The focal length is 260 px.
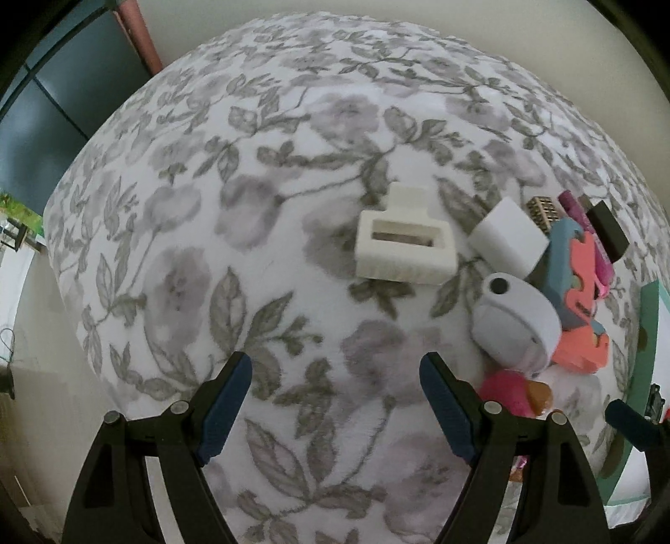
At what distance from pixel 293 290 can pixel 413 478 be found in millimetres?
133

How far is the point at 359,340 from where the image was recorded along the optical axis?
139mm

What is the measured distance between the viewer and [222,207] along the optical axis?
0.169 metres

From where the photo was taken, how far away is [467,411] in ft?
0.227

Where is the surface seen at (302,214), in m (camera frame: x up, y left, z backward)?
(0.048, 0.021, -0.162)

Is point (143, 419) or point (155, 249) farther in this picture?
point (155, 249)

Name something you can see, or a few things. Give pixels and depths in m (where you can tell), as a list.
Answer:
- white block (508, 239): 0.122 m
- white rounded case (516, 321): 0.096 m
- cream hair clip (403, 244): 0.121 m
- dark cabinet (38, 105)

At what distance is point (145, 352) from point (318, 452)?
136 millimetres

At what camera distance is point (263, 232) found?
0.526 ft

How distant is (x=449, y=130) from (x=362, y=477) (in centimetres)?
26.5

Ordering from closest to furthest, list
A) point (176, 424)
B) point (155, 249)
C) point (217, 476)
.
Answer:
point (176, 424) → point (217, 476) → point (155, 249)

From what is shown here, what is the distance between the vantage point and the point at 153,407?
13.2 centimetres

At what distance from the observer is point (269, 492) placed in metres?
0.116

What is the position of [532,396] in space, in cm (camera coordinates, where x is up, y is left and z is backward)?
(-5.4, -9.9, -9.1)

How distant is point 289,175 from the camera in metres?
0.172

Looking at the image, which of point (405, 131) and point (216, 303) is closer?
point (216, 303)

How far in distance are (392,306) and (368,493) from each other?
0.114 m

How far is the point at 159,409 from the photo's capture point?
0.132m
